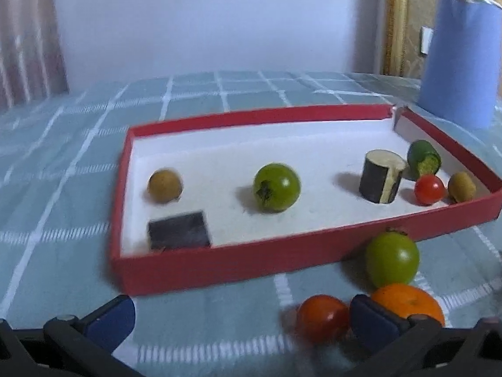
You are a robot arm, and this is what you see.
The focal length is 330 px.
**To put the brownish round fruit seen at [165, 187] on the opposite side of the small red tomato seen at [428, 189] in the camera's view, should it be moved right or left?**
right

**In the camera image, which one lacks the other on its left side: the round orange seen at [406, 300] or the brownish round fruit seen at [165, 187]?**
the brownish round fruit

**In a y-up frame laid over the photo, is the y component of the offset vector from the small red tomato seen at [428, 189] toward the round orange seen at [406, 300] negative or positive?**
negative

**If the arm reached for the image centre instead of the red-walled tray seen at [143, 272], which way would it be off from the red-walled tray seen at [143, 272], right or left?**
right

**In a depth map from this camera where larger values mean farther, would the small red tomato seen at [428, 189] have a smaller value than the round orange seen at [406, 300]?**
no

